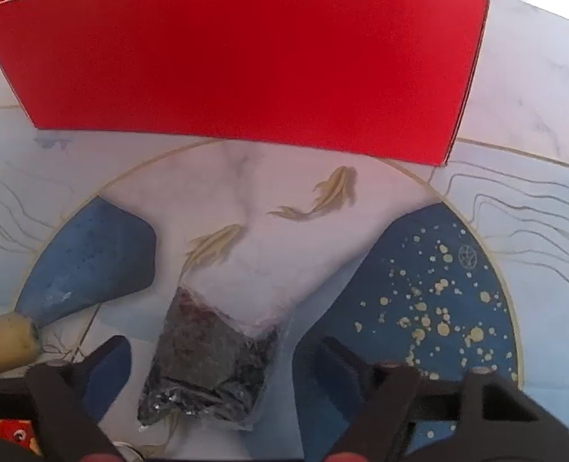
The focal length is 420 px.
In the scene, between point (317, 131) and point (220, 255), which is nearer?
point (220, 255)

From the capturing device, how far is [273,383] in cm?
16.2

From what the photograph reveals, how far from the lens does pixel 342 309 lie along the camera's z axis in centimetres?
18.1

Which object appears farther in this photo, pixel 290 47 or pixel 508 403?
pixel 290 47

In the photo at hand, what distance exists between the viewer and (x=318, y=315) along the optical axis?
0.180 meters

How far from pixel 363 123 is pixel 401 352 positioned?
0.117 m

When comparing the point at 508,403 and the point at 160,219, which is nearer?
the point at 508,403

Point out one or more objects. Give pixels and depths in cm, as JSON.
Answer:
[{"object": "red box", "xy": [234, 65], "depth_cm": 19.5}]

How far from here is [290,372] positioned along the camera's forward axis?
0.542ft

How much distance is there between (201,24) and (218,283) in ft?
0.401

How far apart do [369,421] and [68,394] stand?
0.059 m

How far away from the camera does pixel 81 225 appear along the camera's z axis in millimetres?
213

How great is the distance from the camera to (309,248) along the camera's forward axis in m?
0.200

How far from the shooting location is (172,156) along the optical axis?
0.787ft

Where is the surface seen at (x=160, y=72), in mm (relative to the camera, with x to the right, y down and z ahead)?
(-64, -86, 205)

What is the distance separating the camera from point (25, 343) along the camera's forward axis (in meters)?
0.158

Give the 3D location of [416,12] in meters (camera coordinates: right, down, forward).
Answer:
(0.058, -0.090, 0.151)

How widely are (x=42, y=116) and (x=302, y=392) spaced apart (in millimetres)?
249
